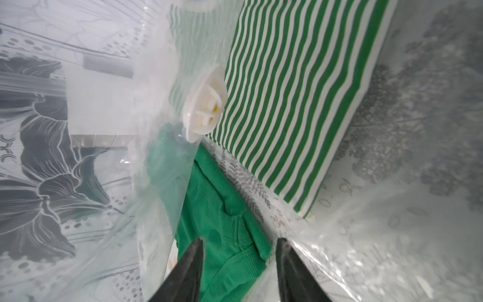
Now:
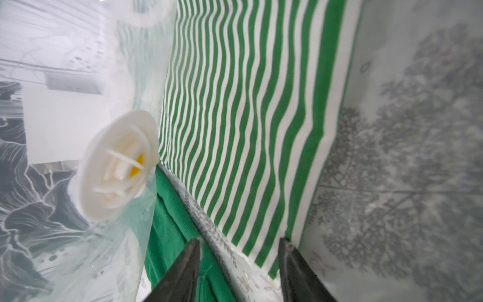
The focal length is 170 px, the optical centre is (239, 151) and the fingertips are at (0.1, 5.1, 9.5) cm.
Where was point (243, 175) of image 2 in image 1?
[283, 132]
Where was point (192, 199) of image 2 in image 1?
[229, 159]
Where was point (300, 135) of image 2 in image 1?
[340, 91]
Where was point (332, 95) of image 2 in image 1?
[370, 57]
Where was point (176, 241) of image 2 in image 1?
[209, 197]
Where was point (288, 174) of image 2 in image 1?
[324, 125]
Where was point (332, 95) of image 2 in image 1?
[371, 57]
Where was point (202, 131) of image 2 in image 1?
[247, 100]
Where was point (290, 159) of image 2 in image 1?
[329, 112]
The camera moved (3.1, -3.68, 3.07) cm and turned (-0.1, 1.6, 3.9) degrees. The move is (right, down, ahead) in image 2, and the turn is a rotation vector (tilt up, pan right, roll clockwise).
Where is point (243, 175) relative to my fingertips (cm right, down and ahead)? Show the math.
In image 1: (283, 132)
Lens distortion: small
Without the rotation = (283, 132) rotated by (0.1, -1.6, -3.9) degrees = (277, 129)
Parallax in y = 129 − 175 = -46 px
Pixels from centre = 129 − 151 = -22 px
Depth = (focal length × move down − pixels from centre × move ahead) ÷ parallax = (170 × (-3.68) − (-22) × 3.07) ÷ (-46) = (-625.6 − (-67.54)) ÷ (-46) = -558.06 ÷ (-46) = 12.1 cm
Right of the camera = (x − centre x) × depth ÷ focal length = (243 − 239) × 12.1 ÷ 170 = 0.3 cm
Down from the camera = (y − centre y) × depth ÷ focal length = (175 − 151) × 12.1 ÷ 170 = 1.7 cm
Offset = (right, down, depth) − fingertips = (0.3, 1.7, 12.1) − (0.1, 5.1, 9.5) = (0.2, -3.4, 2.6) cm
Between the fingers? no
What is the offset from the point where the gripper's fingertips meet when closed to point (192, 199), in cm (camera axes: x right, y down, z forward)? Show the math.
In image 1: (229, 159)
Lens distortion: small
Without the rotation = (229, 159) rotated by (0.1, -1.6, -3.9) degrees = (225, 160)
Parallax in y = 160 − 199 = -39 px
Pixels from centre = 160 − 151 = 9 px
Depth = (focal length × move down − pixels from centre × move ahead) ÷ parallax = (170 × (-3.68) − 9 × 3.07) ÷ (-39) = (-625.6 − 27.63) ÷ (-39) = -653.23 ÷ (-39) = 16.7 cm
Right of the camera ≈ -4.6 cm
Down from the camera ≈ 4.5 cm
Offset = (right, down, depth) − fingertips = (-4.6, 4.5, 16.7) − (0.1, 5.1, 9.5) = (-4.7, -0.6, 7.2) cm
Between the fingers? no
